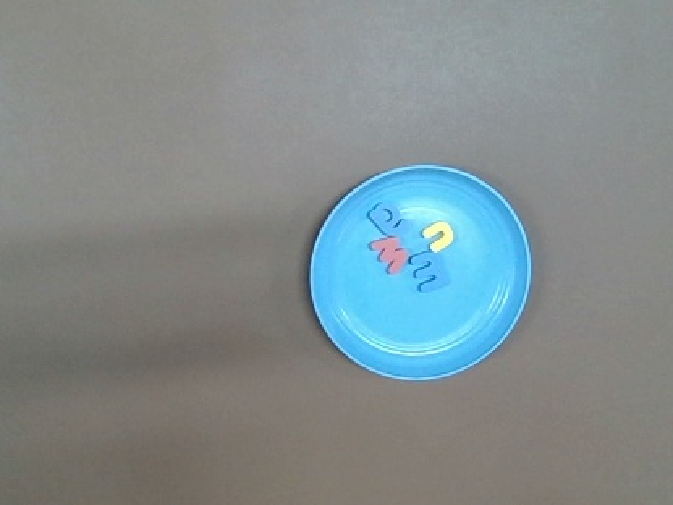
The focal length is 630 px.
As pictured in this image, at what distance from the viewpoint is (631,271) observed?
0.591 meters

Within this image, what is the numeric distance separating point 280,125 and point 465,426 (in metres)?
0.340

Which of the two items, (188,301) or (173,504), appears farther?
(173,504)

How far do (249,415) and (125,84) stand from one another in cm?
32.7

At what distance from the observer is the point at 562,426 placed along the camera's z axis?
2.029ft

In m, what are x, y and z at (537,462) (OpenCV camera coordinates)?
(0.204, 0.212, 0.625)

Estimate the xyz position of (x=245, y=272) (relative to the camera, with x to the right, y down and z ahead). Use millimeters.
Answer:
(-85, 19, 583)

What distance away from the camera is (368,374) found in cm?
60.4

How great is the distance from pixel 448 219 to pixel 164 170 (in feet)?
0.851

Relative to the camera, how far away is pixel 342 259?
22.65 inches

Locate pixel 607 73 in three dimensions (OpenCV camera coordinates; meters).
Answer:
(0.234, -0.154, 0.558)

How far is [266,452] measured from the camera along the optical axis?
0.616 meters

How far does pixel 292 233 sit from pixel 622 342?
0.333 m

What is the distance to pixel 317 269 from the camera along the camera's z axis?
22.17 inches

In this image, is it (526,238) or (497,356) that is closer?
(526,238)

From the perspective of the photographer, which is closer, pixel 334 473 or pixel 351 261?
pixel 351 261

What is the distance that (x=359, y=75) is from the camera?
55.3 centimetres

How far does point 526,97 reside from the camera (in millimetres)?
560

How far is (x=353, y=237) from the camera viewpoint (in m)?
0.573

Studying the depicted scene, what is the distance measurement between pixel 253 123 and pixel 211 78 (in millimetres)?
52

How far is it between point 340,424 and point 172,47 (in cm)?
38.1
